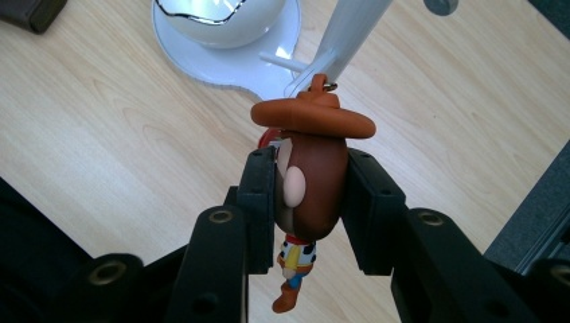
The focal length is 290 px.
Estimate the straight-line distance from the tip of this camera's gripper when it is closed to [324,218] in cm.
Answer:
2.8

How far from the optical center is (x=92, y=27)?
330 millimetres

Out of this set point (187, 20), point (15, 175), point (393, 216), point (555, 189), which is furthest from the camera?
point (555, 189)

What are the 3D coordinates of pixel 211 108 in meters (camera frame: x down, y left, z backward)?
(-0.061, 0.084, -0.337)

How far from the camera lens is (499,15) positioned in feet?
1.264

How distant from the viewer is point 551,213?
1108 millimetres

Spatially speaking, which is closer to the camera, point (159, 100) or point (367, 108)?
point (159, 100)

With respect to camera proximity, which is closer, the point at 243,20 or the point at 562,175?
the point at 243,20

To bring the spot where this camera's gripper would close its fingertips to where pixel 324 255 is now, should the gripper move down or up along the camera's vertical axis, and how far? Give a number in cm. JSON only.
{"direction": "down", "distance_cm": 10.2}

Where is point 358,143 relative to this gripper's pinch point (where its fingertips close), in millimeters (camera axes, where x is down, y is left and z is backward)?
(-28, -80, -239)

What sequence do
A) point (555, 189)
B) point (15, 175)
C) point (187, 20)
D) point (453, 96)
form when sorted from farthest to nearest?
1. point (555, 189)
2. point (453, 96)
3. point (15, 175)
4. point (187, 20)

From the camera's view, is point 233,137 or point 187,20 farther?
point 233,137

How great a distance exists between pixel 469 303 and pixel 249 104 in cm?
31.6

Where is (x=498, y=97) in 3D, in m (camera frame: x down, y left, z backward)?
(-0.083, -0.277, -0.376)

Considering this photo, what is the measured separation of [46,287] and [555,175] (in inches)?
60.89

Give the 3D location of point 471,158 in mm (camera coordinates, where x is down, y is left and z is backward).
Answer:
(-4, -235, -366)

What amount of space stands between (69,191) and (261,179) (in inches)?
12.80

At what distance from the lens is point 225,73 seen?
32.8 cm

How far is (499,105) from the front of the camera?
37.6 cm

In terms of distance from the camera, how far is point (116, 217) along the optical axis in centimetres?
31.7

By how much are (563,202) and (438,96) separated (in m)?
1.176

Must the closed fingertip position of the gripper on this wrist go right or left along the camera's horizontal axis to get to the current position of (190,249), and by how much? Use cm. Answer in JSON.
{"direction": "left", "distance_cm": 2.8}

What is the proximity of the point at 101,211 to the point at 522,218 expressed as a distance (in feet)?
4.468

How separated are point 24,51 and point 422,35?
46.8 cm

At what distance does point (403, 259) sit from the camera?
0.071 m

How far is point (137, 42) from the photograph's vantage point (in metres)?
0.334

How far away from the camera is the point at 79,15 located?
0.330 m
